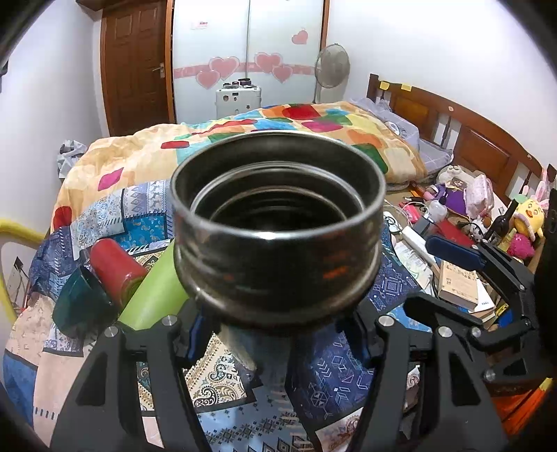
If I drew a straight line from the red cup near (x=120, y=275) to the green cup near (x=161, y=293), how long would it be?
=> Approximately 6.9 cm.
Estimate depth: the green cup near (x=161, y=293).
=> Approximately 17.7 cm.
